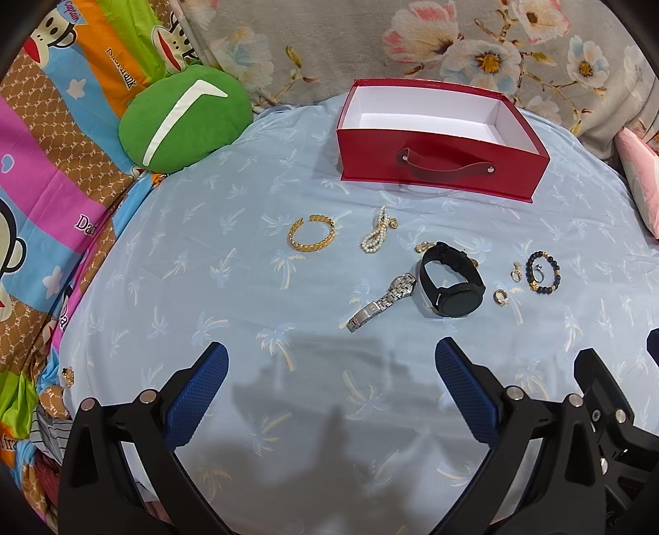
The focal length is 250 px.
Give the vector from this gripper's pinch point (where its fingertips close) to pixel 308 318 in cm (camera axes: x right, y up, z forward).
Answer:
(-2.1, -1.8, 12.4)

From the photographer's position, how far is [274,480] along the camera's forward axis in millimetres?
162

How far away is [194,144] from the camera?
19.70 inches

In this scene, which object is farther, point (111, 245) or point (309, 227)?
point (111, 245)

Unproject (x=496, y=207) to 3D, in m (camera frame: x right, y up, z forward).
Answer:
(0.250, 0.090, 0.313)

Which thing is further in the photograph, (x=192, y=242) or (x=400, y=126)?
(x=400, y=126)

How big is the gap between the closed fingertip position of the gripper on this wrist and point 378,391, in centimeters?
11.3

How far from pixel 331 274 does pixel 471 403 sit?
0.220m

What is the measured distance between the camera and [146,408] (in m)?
0.056

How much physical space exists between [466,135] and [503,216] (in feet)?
0.732

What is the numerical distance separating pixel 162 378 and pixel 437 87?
673mm

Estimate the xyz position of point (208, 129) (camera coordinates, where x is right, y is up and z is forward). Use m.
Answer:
(-0.300, 0.340, 0.510)

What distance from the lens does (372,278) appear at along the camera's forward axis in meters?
0.272

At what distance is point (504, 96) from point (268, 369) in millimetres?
628

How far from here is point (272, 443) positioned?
183 millimetres

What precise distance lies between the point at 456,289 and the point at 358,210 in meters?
0.178

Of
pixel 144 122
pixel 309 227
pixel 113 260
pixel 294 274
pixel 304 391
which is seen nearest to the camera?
pixel 304 391

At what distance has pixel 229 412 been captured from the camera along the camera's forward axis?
0.203m

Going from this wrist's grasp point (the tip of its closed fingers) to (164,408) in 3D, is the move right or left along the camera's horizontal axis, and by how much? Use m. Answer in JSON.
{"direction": "left", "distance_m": 0.053}

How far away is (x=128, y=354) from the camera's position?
0.246 m

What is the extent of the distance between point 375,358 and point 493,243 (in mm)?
211

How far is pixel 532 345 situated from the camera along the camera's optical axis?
0.194 metres

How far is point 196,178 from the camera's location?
47.0cm

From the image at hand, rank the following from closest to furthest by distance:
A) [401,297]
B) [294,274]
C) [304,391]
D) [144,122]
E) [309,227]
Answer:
[304,391] → [401,297] → [294,274] → [309,227] → [144,122]

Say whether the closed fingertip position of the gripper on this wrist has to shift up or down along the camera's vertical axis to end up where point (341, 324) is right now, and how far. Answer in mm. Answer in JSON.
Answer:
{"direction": "down", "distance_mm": 22}

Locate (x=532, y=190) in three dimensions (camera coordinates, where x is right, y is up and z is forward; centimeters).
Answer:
(32.3, 12.2, 29.4)

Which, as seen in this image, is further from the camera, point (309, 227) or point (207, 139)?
point (207, 139)
